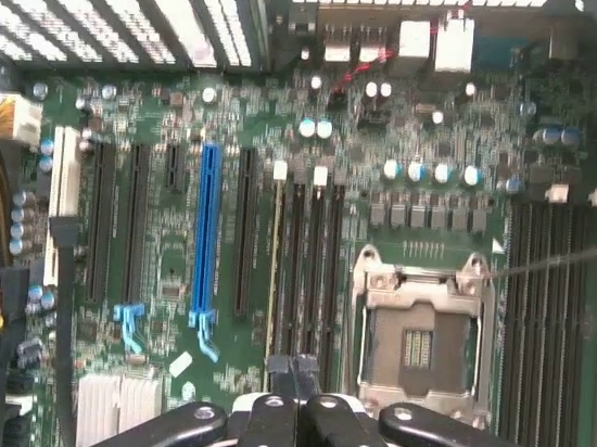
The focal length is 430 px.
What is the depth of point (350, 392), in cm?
22.5
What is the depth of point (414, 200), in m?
0.23
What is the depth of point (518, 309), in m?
0.22
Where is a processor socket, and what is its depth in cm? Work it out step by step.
Position in the image: (428, 332)
Edges: (363, 330), (492, 339)
Size in the image = √((492 − 363)² + (339 − 330)²) = 129 px
Physical size ≈ 6.7 cm
Distance = focal length × physical size / size in the image = 430 × 6.7 / 129 = 22.3 cm
